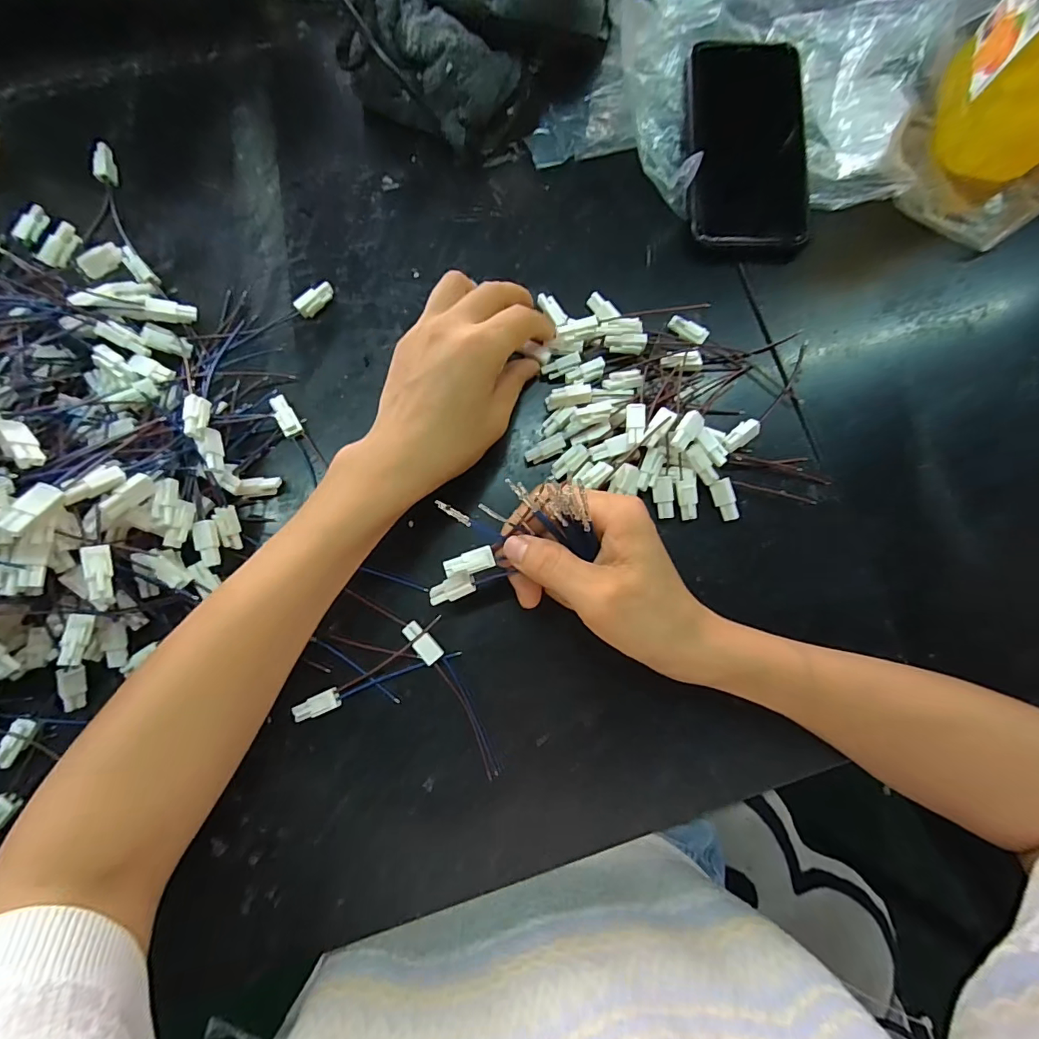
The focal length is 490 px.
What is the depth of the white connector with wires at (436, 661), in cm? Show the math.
Edges: (409, 622), (499, 774)
Real size ≈ 9.8 cm
Size in the image = √((499 - 409)² + (774 - 622)²) = 177 px
Depth = focal length · real size / size in the image = 490 · 9.8 / 177 = 27.1 cm
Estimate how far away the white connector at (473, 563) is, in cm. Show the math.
Edges: (444, 572), (494, 555)
Real size ≈ 2.6 cm
Size in the image = √((494 - 444)² + (572 - 555)²) = 53 px
Depth = focal length · real size / size in the image = 490 · 2.6 / 53 = 24.0 cm
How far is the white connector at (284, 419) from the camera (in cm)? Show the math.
Edges: (273, 396), (297, 437)
Real size ≈ 2.8 cm
Size in the image = √((297 - 273)² + (437 - 396)²) = 48 px
Depth = focal length · real size / size in the image = 490 · 2.8 / 48 = 28.6 cm
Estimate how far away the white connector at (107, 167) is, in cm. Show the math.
Edges: (105, 142), (104, 185)
Real size ≈ 2.8 cm
Size in the image = √((105 - 104)² + (185 - 142)²) = 43 px
Depth = focal length · real size / size in the image = 490 · 2.8 / 43 = 31.9 cm
